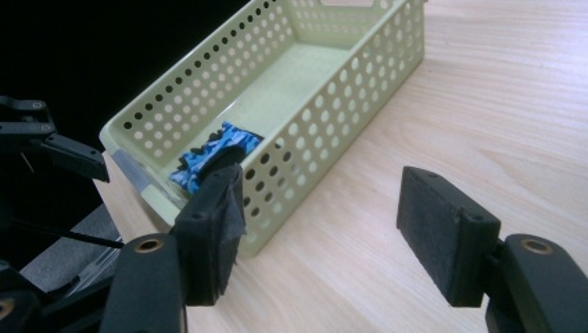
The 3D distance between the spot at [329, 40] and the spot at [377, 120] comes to 166 mm.
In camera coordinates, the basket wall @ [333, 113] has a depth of 235 mm.
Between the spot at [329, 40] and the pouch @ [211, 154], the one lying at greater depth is the spot at [329, 40].
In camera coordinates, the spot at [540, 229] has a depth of 182 mm.
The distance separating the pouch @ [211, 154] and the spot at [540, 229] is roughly 277 mm.
